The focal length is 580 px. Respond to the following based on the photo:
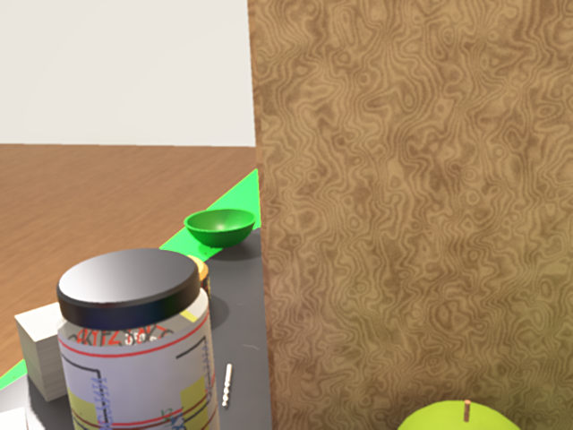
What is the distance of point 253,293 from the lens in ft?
1.837

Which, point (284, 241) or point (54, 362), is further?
point (54, 362)

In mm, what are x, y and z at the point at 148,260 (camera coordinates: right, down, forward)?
(-74, 24, 310)

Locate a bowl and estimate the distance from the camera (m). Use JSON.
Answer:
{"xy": [221, 222], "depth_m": 0.720}

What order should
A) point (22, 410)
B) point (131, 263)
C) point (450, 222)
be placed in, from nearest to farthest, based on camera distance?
point (450, 222) < point (131, 263) < point (22, 410)

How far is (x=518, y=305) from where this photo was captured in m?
0.293

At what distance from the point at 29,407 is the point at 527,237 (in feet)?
1.121

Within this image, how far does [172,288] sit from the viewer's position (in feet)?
0.904

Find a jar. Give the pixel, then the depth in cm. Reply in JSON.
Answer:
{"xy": [137, 342], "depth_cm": 26.7}

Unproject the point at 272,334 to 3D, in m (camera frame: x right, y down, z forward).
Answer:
(-0.007, 0.062, 0.304)

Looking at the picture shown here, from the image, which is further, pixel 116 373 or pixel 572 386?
pixel 572 386

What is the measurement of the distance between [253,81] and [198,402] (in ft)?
0.531

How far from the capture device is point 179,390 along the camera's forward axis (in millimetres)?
284

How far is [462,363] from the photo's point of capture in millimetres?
303

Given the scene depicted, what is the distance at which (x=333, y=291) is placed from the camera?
0.948 ft

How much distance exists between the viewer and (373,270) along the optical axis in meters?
0.286

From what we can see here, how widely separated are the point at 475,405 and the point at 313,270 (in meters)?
0.103

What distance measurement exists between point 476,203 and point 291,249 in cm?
9.0

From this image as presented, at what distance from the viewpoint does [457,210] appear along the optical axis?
276mm
